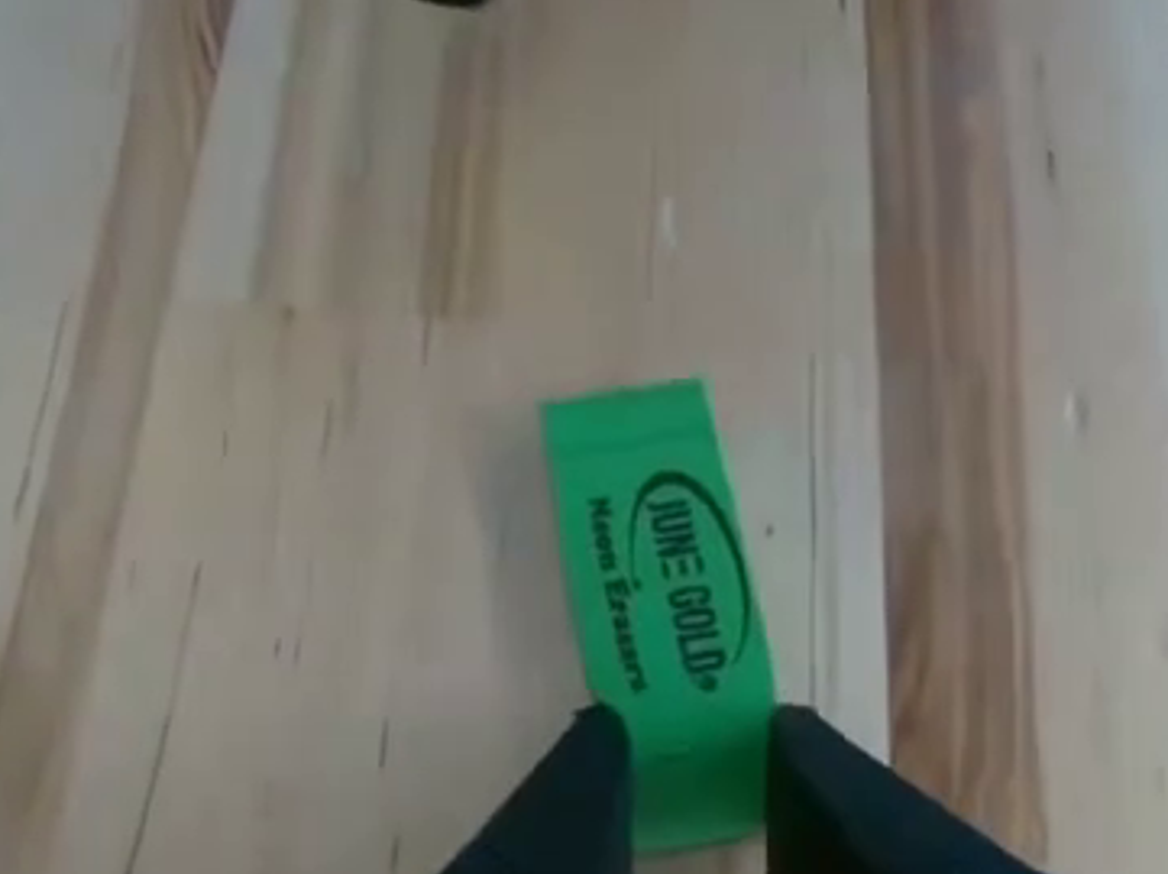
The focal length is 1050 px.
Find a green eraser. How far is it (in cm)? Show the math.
Position in the image: (664, 606)
Edges: (614, 390), (718, 841)
Span in pixels = √((718 − 614)² + (841 − 390)²) = 463 px
Actual span ≈ 4.6 cm
Depth = focal length × actual span ÷ span in pixels = 1050 × 4.6 ÷ 463 = 10.4 cm
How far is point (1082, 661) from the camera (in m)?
0.106
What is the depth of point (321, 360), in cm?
11.5
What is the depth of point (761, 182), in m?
0.122
